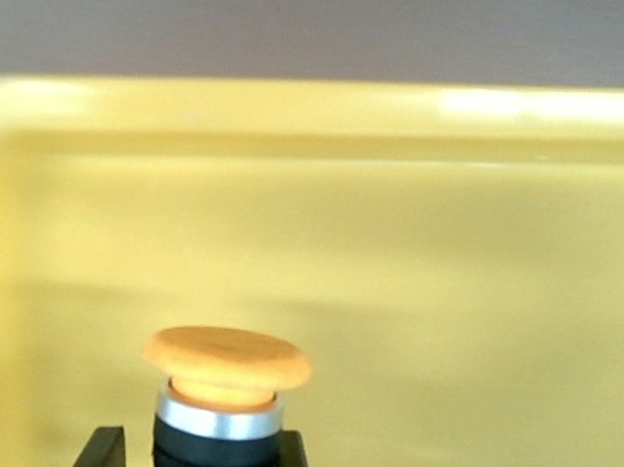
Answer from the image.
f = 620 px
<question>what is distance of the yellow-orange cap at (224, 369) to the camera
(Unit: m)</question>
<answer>0.133 m</answer>
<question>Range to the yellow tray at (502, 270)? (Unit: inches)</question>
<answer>8.5 in</answer>
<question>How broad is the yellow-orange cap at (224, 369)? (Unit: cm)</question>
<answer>1.9 cm</answer>
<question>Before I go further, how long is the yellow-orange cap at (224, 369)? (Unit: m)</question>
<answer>0.035 m</answer>
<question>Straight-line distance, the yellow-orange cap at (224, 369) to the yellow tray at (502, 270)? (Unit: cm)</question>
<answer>12.8 cm</answer>
